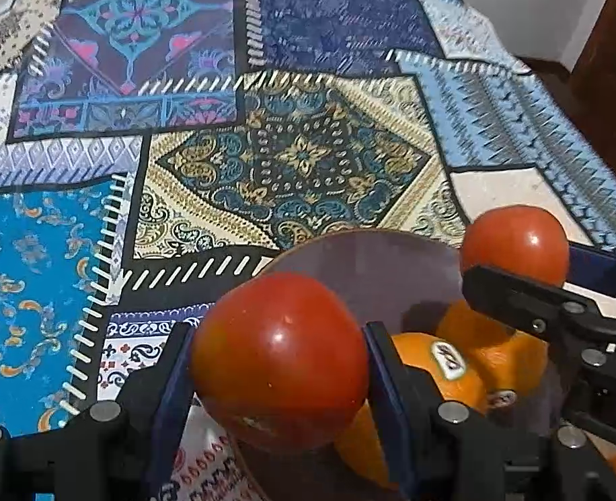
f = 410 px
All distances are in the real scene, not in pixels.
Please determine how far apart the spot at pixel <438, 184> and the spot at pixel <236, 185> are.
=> about 6.0 inches
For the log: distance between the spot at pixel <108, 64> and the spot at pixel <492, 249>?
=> about 13.0 inches
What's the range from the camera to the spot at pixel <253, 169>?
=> about 11.3 inches
